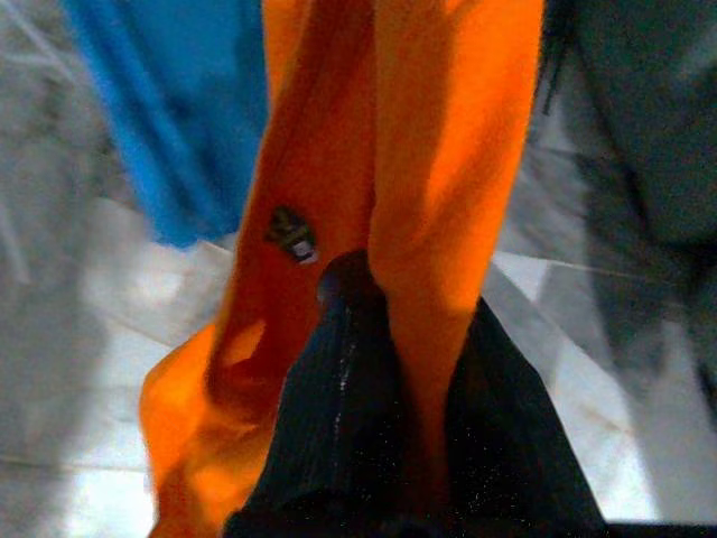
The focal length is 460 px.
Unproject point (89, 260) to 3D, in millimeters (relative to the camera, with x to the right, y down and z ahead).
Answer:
(-505, -8, 845)

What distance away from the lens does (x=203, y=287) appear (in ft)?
2.691

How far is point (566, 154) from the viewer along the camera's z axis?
0.993 metres

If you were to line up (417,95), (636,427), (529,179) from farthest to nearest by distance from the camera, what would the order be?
(529,179)
(636,427)
(417,95)

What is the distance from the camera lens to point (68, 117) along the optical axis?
1007 mm

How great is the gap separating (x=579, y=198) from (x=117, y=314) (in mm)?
923

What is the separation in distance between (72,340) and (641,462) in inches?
37.92

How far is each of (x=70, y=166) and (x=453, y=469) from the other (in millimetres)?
1095

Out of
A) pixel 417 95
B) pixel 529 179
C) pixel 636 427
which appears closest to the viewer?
pixel 417 95

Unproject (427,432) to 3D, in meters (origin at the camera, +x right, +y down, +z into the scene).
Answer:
(0.009, 0.023, 0.062)

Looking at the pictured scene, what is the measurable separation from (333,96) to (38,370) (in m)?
0.893

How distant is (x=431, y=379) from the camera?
61 mm

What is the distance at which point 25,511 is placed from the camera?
65.0 centimetres

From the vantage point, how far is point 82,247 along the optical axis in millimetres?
856

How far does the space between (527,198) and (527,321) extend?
0.878 ft

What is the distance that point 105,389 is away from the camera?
29.38 inches

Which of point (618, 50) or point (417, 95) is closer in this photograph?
point (417, 95)

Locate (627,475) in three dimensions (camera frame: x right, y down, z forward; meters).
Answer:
(0.417, 0.327, 0.702)

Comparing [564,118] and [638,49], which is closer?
[638,49]

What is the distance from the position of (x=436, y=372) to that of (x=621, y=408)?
846 millimetres

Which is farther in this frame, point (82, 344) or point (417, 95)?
point (82, 344)

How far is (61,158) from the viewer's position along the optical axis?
94.8 centimetres

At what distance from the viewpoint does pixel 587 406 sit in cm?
75.3
